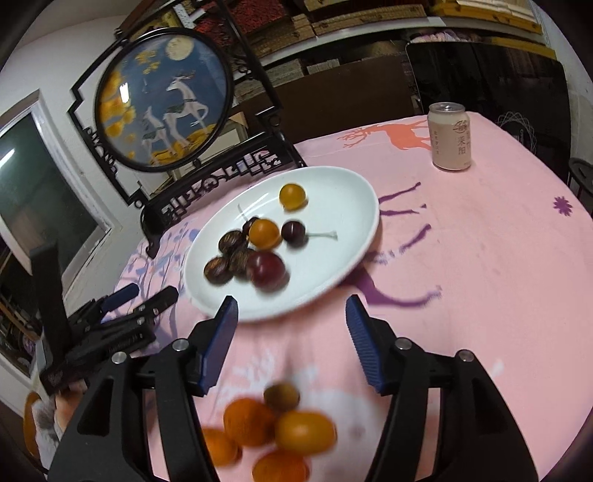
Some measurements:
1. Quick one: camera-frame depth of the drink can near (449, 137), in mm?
225
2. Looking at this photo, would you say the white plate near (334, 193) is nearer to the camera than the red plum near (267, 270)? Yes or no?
No
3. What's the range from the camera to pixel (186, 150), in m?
0.395
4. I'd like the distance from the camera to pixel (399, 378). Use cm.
6.1
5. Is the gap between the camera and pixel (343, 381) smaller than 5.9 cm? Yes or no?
No
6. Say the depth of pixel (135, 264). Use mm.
449
